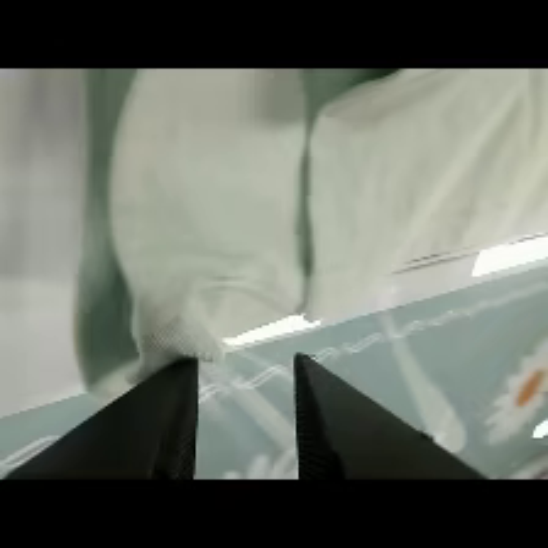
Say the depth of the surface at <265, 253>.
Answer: 24.1 cm.
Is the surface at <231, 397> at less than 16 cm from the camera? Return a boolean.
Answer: False
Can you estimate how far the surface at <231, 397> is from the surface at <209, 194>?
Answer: 10.4 cm.
